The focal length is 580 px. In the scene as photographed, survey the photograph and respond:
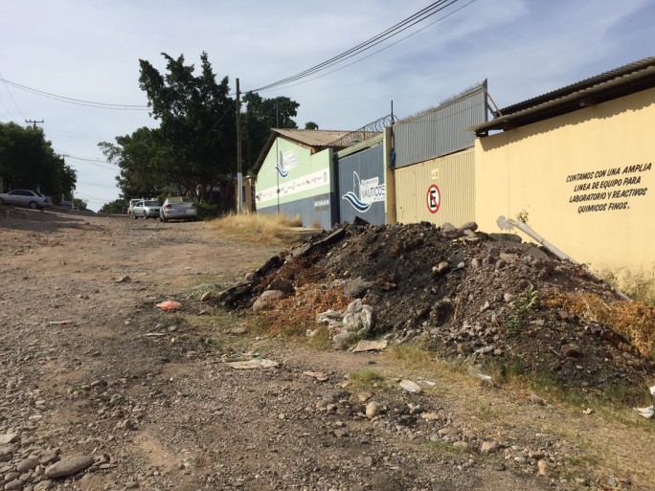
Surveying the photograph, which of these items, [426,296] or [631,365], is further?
[426,296]

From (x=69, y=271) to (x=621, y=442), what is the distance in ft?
36.9

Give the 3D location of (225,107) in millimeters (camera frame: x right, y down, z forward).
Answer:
(-6422, -8677, 36290)

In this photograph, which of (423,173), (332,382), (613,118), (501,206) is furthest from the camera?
(423,173)

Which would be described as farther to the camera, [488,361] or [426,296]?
[426,296]

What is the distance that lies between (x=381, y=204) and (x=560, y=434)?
41.6ft

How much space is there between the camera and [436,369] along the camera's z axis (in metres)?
5.94

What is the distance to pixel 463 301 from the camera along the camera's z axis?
23.2 feet

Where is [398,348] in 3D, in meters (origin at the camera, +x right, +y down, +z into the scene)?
(0.81, 1.18, 6.55)

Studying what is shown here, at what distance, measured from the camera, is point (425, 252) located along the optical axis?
843 centimetres

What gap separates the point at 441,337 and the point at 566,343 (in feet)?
4.35

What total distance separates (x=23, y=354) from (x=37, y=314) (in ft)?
7.42

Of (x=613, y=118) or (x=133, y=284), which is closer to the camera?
(x=613, y=118)

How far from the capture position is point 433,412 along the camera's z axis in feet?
15.7

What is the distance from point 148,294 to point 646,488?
8121mm

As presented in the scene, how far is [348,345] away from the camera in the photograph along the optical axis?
6911mm

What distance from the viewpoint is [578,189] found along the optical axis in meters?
8.64

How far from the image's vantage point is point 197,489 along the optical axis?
3359mm

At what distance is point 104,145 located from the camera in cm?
5528

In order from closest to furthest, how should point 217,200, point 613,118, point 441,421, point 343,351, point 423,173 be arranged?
point 441,421 < point 343,351 < point 613,118 < point 423,173 < point 217,200

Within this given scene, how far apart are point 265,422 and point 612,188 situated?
6111mm

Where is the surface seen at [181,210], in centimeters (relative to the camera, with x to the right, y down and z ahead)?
(-801, -194, 3155)

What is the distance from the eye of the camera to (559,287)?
22.6 ft
